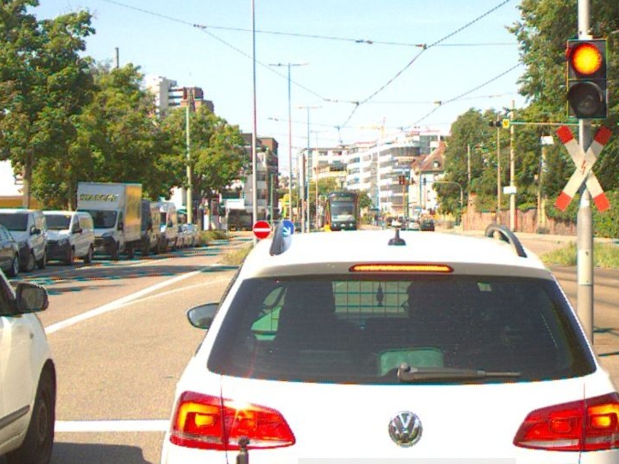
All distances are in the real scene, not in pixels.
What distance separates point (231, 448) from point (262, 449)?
16 cm

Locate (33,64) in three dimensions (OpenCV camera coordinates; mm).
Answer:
(-11044, -6419, 56038)

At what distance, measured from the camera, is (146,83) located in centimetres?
7413

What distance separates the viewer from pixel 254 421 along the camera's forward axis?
4.65m

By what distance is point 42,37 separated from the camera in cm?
5633

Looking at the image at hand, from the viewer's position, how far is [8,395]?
7369 millimetres

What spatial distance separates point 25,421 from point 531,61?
5482 centimetres

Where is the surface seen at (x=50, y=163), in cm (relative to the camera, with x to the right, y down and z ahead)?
(-1172, -300, 6334)

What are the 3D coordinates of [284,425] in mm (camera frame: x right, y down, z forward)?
(-80, 598, 4490)

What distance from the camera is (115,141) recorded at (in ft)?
211

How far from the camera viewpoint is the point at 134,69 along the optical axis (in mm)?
73356

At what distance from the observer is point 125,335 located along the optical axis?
18.2 metres

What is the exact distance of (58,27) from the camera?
183 ft

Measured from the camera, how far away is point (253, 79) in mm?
48944
